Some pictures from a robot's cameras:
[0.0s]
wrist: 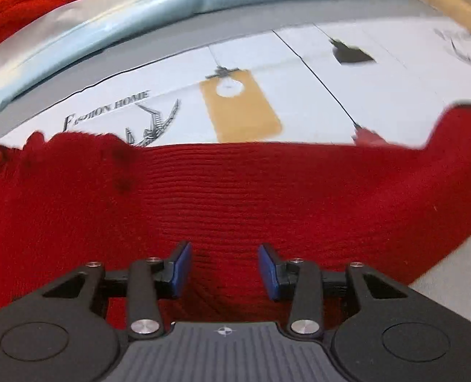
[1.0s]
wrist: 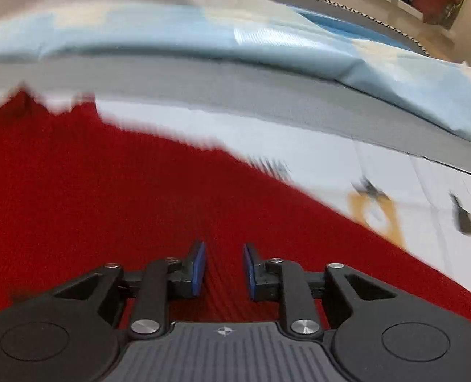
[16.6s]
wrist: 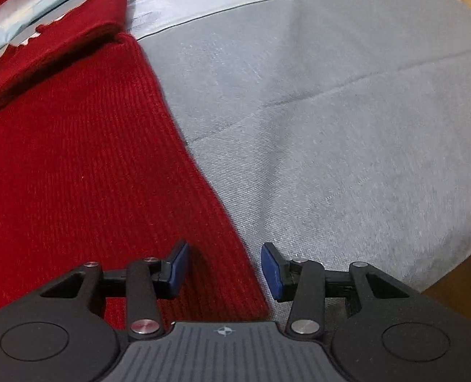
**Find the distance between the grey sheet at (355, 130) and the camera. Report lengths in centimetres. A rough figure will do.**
Maybe 19 cm.

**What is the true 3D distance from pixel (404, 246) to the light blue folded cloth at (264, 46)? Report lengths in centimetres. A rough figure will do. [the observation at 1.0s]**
About 31 cm, straight-line.

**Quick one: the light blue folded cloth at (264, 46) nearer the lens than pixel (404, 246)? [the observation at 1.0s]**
Nope.

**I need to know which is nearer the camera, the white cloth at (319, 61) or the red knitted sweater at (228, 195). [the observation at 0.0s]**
Should be the red knitted sweater.

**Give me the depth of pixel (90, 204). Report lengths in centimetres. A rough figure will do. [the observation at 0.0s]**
16 cm or so.

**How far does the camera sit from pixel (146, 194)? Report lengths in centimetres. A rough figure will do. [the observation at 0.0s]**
The camera is 17 cm from pixel (146, 194).

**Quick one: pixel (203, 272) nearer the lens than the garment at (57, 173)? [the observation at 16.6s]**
Yep.

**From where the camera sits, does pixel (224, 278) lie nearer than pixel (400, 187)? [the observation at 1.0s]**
Yep.

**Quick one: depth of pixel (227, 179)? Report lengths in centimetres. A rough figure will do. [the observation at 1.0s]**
I'd say 19 cm.

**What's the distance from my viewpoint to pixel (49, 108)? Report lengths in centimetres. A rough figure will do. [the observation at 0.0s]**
Somewhere near 32 cm.

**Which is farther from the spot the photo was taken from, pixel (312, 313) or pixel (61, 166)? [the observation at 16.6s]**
Pixel (61, 166), I'd say.

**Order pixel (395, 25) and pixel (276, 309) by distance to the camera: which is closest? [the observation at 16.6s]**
Pretty sure it's pixel (276, 309).

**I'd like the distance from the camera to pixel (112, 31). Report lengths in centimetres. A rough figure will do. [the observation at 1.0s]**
It's about 34 cm away.

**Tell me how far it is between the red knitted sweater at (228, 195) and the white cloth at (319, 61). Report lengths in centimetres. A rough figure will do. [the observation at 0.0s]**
It comes to 22 cm.

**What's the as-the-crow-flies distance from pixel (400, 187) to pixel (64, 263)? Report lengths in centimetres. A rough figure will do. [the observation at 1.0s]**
Roughly 32 cm in a straight line.

